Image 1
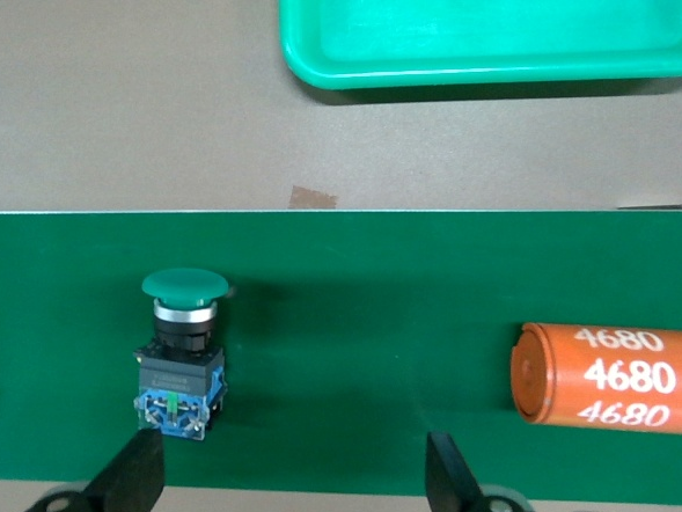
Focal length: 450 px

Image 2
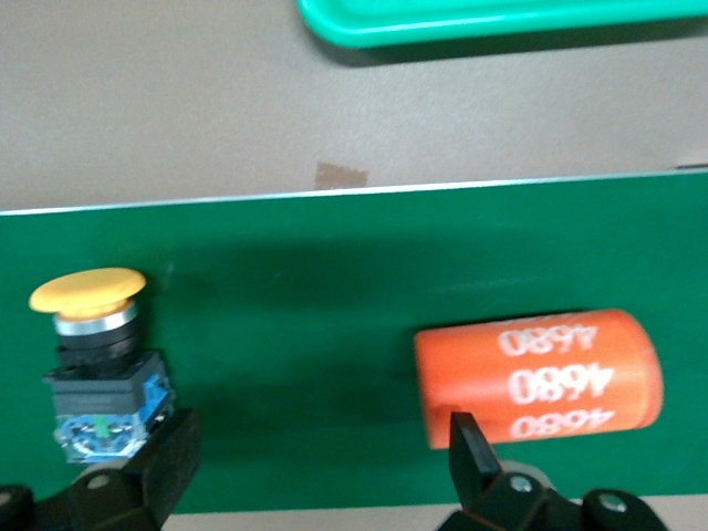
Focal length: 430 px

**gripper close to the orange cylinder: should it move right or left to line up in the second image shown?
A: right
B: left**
A

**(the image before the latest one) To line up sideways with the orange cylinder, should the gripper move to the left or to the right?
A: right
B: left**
A

